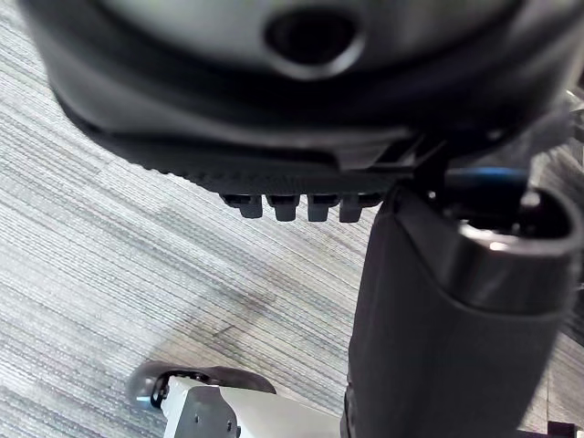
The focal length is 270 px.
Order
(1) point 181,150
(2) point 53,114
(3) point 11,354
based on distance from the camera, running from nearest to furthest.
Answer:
(1) point 181,150 → (3) point 11,354 → (2) point 53,114

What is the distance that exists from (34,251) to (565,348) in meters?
0.97

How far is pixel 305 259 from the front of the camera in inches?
18.16

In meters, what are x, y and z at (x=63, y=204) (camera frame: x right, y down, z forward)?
(-0.331, -0.038, 0.376)

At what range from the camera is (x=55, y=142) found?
39.6 centimetres

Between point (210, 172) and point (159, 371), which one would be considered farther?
point (159, 371)

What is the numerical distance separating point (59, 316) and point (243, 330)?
8.90 inches

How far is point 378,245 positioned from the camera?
6.4 cm

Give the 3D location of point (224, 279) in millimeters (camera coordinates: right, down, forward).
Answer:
(-119, 71, 410)

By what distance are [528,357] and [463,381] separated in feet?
0.03

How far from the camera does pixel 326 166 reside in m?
0.06

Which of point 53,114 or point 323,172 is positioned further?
point 53,114

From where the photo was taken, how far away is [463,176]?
0.157 feet

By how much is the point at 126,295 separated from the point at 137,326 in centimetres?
4.4

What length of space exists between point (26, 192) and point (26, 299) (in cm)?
14.5

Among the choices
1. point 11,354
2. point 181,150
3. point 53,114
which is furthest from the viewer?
point 53,114

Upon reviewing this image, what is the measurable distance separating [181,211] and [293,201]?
0.35 meters

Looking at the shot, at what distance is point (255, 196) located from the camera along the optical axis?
118 millimetres

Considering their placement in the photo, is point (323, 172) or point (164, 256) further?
point (164, 256)

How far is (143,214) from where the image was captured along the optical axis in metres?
0.40

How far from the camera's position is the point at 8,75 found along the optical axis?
0.40 meters

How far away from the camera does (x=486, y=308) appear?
3.9cm

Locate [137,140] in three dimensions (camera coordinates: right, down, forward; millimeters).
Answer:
(-32, -18, 53)
